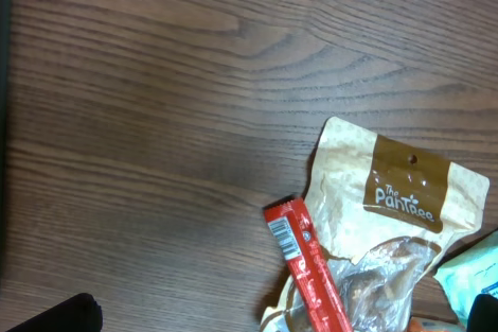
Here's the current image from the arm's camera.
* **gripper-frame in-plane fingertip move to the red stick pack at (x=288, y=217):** 0.8 centimeters right; 6.4 centimeters down.
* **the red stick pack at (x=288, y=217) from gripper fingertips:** 17.4 centimeters.
